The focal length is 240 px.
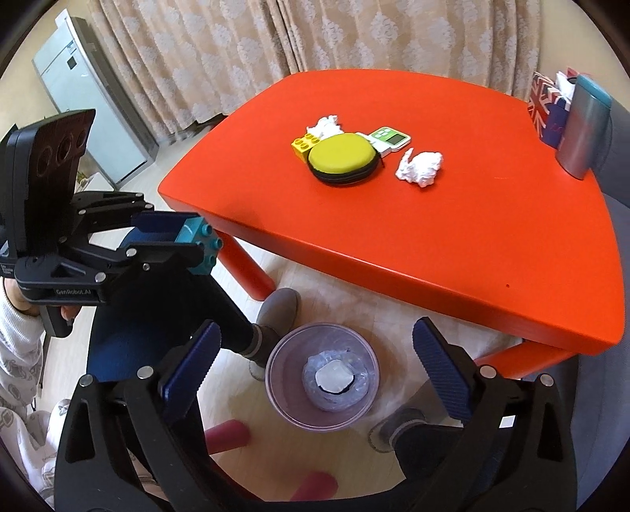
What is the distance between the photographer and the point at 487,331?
1.744 ft

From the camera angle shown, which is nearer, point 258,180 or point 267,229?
point 267,229

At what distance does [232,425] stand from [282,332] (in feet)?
1.028

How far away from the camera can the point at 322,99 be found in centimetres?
39.9

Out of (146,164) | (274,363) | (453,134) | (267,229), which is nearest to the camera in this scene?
(267,229)

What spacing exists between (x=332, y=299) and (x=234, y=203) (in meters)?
0.481

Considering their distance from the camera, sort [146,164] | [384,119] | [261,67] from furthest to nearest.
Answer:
[146,164], [261,67], [384,119]

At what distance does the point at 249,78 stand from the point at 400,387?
1613 millimetres

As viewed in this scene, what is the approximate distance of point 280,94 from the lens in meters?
0.464

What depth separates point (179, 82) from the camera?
1.126 metres

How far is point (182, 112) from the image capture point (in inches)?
54.79

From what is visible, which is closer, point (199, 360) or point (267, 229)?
point (199, 360)

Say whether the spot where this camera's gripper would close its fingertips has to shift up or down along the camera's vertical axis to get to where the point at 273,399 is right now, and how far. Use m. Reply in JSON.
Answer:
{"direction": "down", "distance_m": 0.227}

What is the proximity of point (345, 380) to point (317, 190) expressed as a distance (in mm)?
449

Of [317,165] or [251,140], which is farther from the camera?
[251,140]

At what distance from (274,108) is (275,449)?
0.818 metres

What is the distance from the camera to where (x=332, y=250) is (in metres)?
0.212

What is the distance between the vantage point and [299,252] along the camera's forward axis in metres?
0.239

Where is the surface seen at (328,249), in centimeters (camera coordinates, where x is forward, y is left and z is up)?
(21.4, -1.2, 0.6)

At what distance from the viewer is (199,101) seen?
4.229 ft

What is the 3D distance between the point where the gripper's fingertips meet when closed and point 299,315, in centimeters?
57.8

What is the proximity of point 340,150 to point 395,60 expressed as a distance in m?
1.107

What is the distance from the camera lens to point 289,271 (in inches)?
30.47

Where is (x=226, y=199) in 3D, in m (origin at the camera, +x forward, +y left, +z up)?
(0.287, 0.111, 0.071)

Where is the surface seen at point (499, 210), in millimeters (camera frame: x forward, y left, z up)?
(193, -190, 46)

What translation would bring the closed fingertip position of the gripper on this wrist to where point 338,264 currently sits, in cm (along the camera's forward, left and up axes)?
(9.2, -2.0, 2.8)

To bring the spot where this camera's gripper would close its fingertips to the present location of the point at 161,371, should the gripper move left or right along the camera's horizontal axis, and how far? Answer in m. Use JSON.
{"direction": "left", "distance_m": 0.057}
